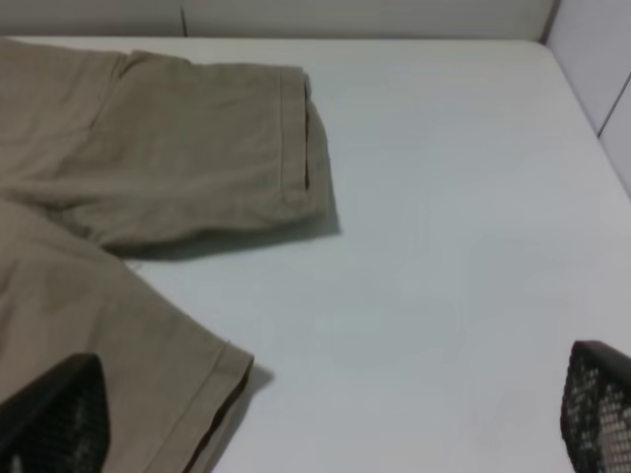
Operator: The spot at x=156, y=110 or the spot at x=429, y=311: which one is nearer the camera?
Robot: The spot at x=429, y=311.
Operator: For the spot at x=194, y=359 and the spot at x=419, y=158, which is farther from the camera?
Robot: The spot at x=419, y=158.
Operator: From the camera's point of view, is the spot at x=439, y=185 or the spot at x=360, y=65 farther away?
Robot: The spot at x=360, y=65.
